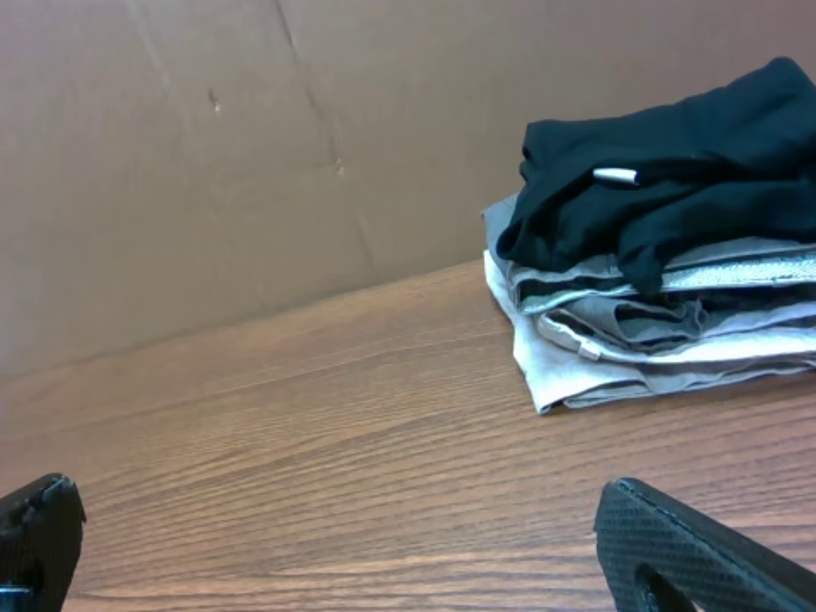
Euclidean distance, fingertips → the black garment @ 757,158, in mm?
326 millimeters

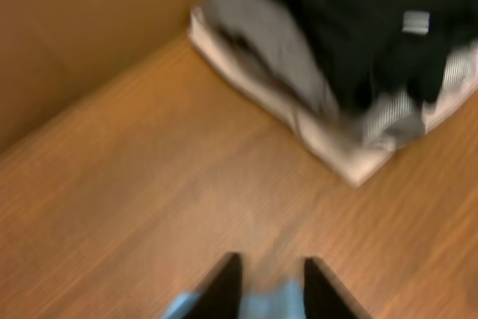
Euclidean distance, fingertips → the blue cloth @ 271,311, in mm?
212 millimeters

